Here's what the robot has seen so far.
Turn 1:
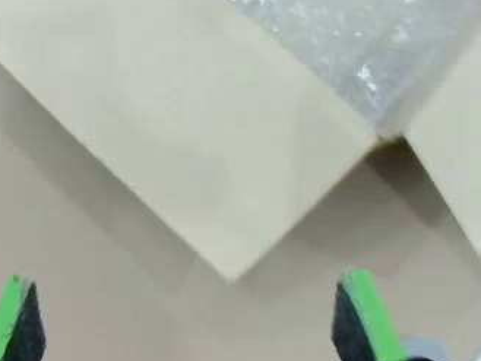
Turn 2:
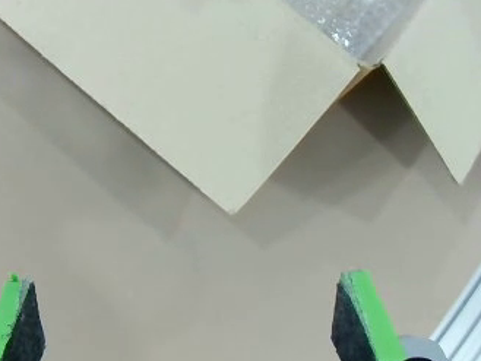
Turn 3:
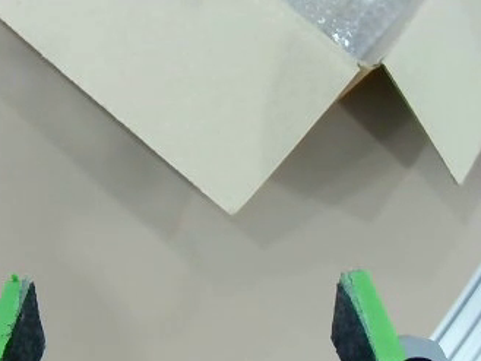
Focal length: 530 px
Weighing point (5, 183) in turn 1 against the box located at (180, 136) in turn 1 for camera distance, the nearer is the box located at (180, 136) in turn 1.
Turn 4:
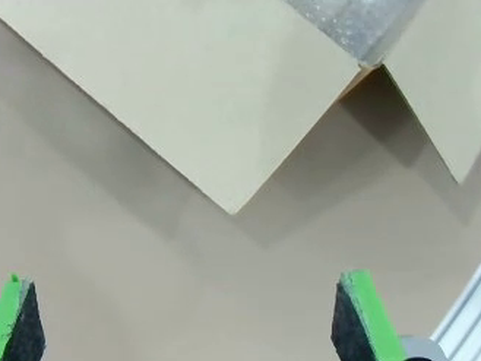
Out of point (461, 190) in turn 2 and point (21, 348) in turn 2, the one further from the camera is point (461, 190) in turn 2.
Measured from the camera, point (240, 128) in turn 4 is 34.2 cm away.
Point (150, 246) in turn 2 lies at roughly 39.2 cm from the camera.
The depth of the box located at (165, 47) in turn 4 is 33.7 cm.
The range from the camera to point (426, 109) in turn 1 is 28.2 cm.
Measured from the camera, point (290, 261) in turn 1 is 38.1 cm away.
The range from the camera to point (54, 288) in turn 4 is 37.7 cm.
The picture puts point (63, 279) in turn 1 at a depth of 36.5 cm.
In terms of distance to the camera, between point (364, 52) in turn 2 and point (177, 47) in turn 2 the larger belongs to point (364, 52) in turn 2.
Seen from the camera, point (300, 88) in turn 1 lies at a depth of 29.1 cm.
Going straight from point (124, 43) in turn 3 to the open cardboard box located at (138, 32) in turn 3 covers 1.2 cm.
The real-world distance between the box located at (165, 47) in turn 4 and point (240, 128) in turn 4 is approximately 7.2 cm.
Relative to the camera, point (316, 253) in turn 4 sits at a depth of 41.1 cm.
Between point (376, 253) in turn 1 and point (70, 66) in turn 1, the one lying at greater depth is point (376, 253) in turn 1.
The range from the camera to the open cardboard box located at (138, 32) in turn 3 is 33.7 cm.
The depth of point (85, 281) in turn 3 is 38.1 cm.
